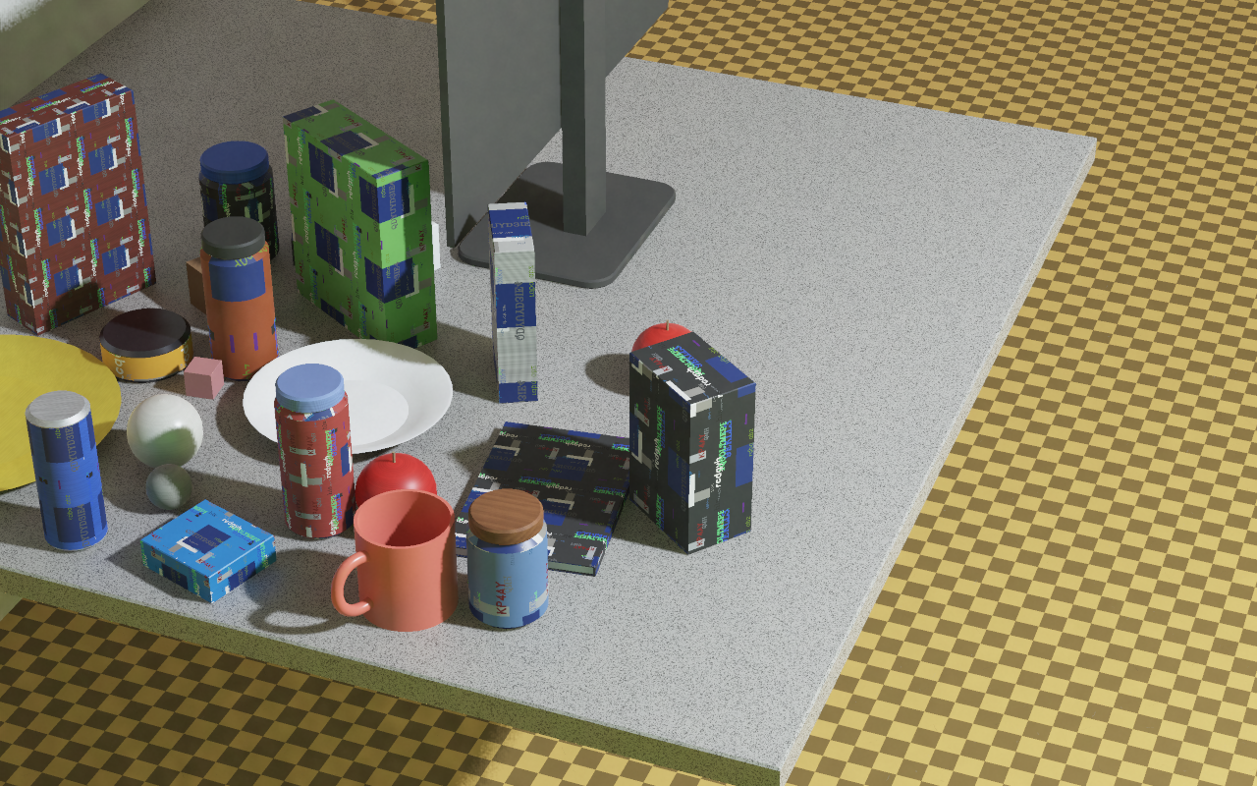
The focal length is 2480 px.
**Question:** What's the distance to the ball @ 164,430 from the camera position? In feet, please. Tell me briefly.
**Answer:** It's about 7.1 feet away.

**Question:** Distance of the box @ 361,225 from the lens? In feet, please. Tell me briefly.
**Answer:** That's 7.6 feet.

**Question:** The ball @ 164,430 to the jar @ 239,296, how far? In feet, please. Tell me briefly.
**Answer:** The distance is about 0.5 feet.

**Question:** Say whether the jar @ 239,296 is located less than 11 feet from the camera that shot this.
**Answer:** Yep.

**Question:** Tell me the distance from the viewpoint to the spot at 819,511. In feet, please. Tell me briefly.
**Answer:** Close to 7.1 feet.

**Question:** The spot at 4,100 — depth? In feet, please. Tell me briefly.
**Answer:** About 9.1 feet.

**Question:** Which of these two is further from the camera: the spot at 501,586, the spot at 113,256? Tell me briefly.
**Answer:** My answer is the spot at 113,256.

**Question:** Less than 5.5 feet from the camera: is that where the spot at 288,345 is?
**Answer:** Nope.

